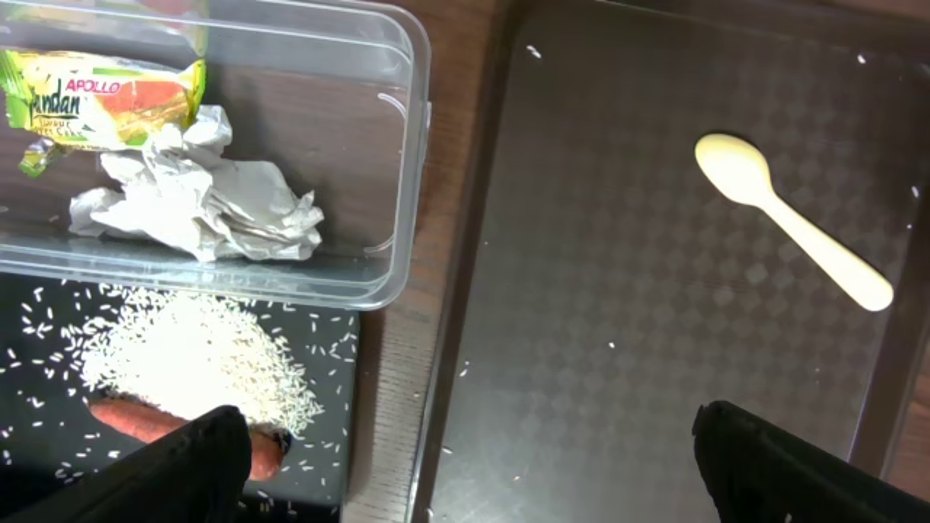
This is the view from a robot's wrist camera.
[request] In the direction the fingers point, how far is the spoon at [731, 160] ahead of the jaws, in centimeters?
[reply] 22.5
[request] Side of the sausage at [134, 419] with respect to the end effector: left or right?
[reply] left
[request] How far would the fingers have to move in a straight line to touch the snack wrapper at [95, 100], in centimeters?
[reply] 31.4
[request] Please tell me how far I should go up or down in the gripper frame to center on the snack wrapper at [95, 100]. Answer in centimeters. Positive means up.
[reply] 3.6
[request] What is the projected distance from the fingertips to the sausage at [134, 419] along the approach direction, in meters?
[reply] 0.161
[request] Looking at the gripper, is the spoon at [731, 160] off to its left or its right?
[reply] right
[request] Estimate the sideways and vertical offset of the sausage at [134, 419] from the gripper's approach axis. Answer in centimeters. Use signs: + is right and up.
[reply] [-22.1, -15.8]
